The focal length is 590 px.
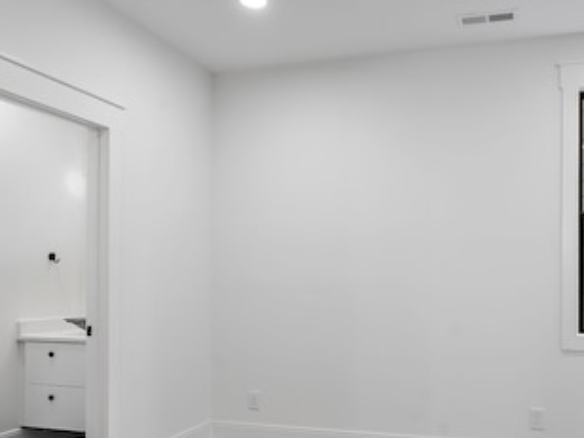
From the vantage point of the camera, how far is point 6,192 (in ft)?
14.6

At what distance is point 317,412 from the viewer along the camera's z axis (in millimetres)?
3889

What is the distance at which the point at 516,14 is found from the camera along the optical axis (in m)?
3.24

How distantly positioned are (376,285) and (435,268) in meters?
0.41

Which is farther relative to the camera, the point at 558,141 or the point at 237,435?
the point at 237,435

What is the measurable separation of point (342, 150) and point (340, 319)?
1.13 m

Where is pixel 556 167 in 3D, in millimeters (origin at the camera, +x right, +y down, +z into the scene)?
(1602, -313, 3404)

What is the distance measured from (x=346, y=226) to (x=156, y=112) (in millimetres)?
1357

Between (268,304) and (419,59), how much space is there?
192 cm

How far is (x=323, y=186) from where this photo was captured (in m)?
4.03

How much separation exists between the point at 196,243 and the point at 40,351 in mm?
1290

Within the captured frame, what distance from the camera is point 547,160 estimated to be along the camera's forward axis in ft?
11.3

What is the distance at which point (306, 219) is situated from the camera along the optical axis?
4055mm

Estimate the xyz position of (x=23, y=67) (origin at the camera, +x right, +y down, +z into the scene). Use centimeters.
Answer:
(-116, -65, 292)

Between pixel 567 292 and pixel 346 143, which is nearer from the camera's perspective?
pixel 567 292

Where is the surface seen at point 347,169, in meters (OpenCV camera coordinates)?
(0.39, -0.32, 3.97)

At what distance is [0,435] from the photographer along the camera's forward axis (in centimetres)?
415

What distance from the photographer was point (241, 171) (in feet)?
14.1

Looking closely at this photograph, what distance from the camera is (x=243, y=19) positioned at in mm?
3549

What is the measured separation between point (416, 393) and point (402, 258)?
0.88 meters

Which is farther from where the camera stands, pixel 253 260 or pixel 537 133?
pixel 253 260
